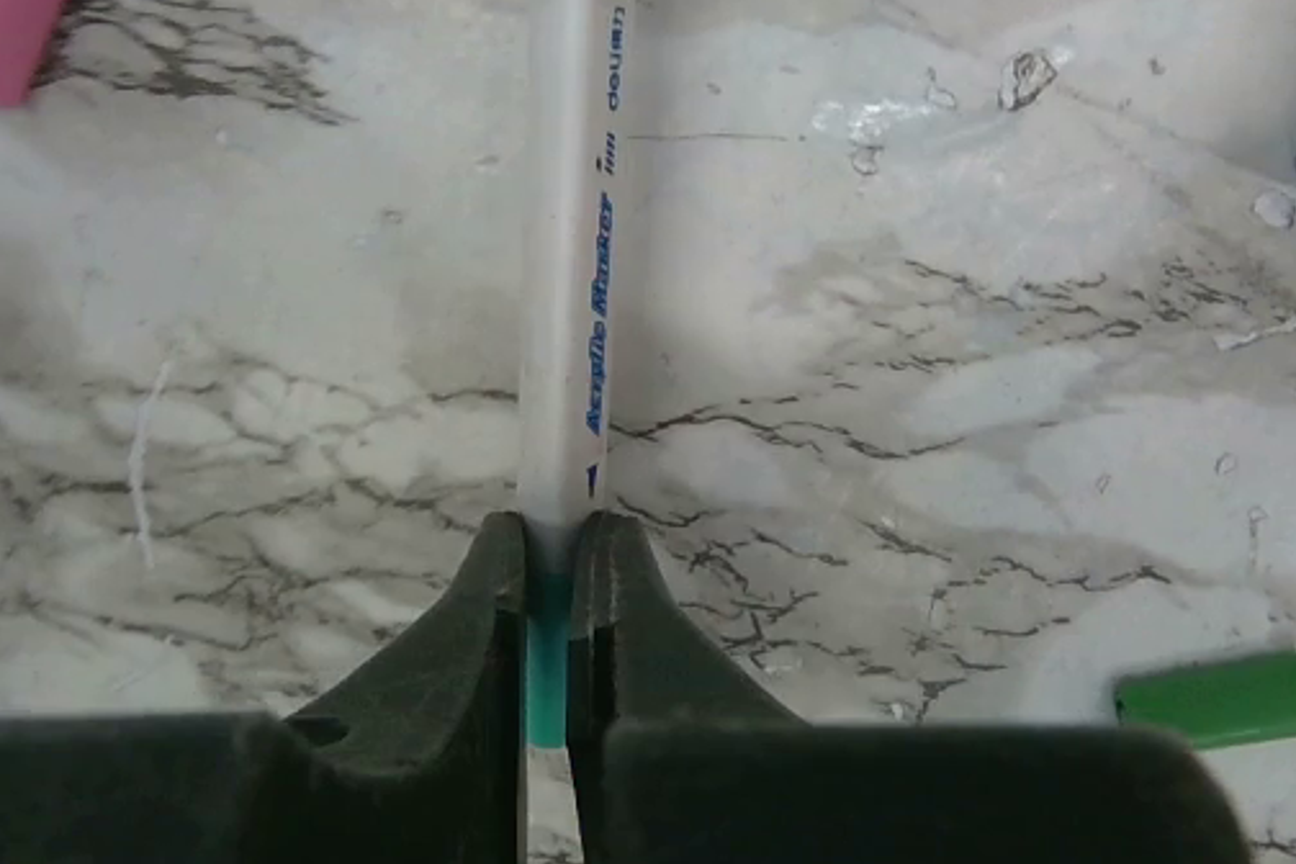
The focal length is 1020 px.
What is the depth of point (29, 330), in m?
0.171
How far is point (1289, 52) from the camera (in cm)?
14.1
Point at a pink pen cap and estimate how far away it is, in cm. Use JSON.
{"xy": [16, 11], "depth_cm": 14.8}
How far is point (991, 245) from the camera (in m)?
0.152
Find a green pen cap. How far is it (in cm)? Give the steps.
Pixel: (1271, 698)
Edges: (1223, 664), (1235, 745)
Span in the image = √((1235 - 1223)² + (745 - 664)²) = 82 px
Physical span ≈ 1.3 cm
Depth = focal length · physical span / span in the image = 1020 · 1.3 / 82 = 16.2 cm
